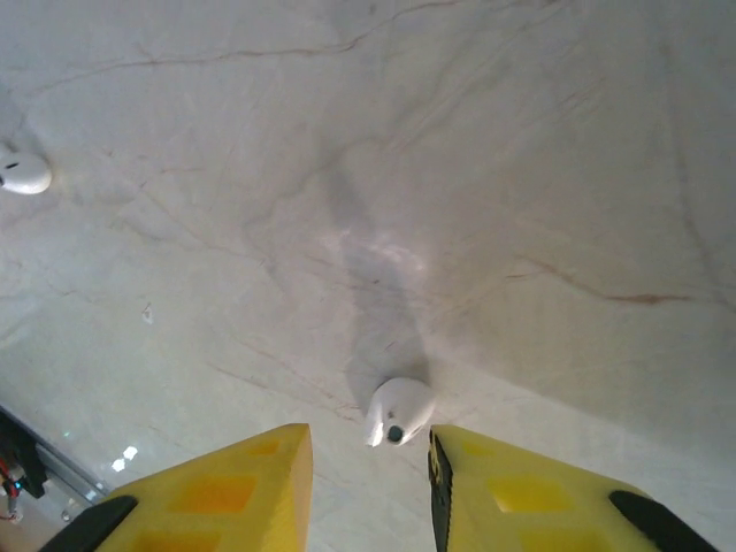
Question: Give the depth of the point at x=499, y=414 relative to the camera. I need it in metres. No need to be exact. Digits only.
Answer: 0.11

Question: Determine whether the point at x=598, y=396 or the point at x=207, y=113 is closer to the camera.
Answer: point at x=598, y=396

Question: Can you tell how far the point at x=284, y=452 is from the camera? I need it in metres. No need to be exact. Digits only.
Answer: 0.08

